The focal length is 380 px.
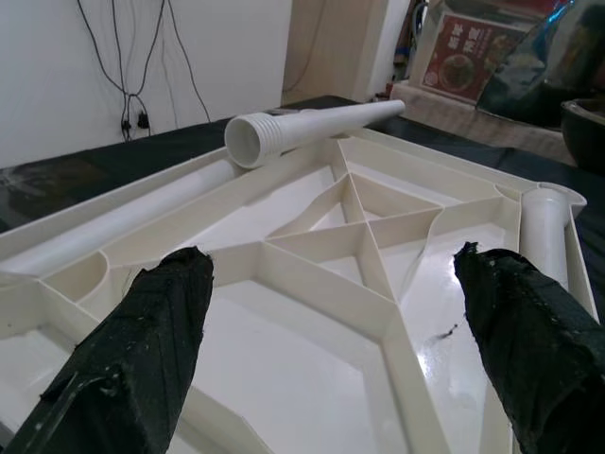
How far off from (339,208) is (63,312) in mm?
236

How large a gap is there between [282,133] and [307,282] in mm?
167

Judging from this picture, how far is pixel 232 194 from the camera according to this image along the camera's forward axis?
326 mm

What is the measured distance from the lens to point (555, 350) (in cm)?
6.7

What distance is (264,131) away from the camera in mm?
338

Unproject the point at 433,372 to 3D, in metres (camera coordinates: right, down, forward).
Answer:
(0.069, 0.079, 0.206)

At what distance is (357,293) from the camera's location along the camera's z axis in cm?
23.1

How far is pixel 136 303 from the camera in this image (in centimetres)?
7.5

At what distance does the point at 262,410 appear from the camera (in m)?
0.180

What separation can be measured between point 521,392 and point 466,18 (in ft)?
3.444

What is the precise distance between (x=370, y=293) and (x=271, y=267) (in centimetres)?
6.6

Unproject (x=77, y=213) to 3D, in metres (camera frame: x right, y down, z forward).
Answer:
(-0.147, -0.007, 0.249)

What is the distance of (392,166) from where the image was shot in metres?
0.474

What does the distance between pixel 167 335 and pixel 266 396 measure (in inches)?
4.98

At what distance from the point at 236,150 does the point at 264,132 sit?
33mm

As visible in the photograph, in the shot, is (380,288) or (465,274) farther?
(380,288)

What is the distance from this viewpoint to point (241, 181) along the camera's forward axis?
335mm

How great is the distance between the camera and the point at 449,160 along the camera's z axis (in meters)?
0.476

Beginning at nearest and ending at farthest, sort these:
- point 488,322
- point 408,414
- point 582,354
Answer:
point 582,354 < point 488,322 < point 408,414

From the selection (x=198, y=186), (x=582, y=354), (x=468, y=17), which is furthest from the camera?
(x=468, y=17)

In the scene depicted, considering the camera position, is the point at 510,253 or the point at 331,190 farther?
the point at 331,190

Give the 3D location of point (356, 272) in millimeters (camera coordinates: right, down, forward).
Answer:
(38, 35, 278)

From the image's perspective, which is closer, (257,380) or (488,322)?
(488,322)
